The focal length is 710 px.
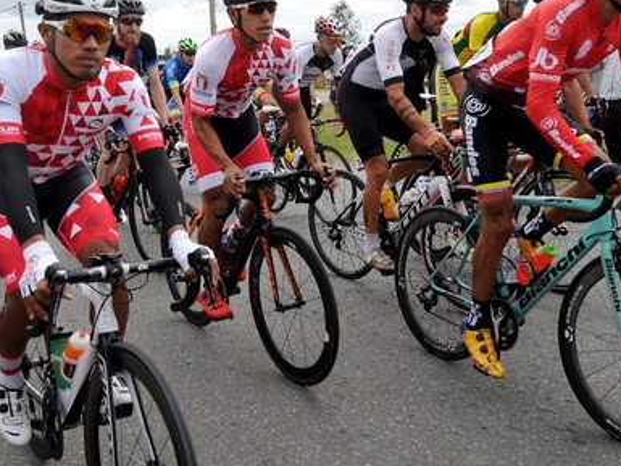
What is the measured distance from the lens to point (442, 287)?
4.50 m

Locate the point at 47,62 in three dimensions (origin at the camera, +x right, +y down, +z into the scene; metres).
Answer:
(-1.13, -0.73, 3.07)

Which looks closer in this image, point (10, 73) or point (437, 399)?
point (10, 73)

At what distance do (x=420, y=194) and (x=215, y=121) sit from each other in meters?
1.61

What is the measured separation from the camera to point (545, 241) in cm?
568

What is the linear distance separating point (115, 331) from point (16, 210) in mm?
635

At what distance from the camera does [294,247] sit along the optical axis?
4038mm

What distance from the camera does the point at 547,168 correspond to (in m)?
4.95

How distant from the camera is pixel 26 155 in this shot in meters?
2.84

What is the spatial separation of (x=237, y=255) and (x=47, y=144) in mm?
1582

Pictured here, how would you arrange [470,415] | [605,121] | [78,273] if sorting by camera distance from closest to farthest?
[78,273] → [470,415] → [605,121]

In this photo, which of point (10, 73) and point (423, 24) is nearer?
point (10, 73)

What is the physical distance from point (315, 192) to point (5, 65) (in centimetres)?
209

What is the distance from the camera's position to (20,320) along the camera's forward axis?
10.3ft

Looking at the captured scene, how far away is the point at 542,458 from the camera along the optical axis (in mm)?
3198

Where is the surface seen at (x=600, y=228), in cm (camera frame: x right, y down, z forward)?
(136, -2, 336)

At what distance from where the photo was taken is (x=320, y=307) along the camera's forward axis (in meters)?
3.95

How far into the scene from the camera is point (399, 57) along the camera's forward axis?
5359 mm

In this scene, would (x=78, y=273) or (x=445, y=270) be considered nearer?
(x=78, y=273)

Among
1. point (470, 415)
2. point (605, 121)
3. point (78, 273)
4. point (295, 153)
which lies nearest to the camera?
point (78, 273)

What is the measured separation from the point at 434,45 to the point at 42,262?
3.99 meters

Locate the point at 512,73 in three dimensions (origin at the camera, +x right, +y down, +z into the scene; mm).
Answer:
(1107, -876, 3951)

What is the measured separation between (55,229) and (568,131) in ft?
8.29
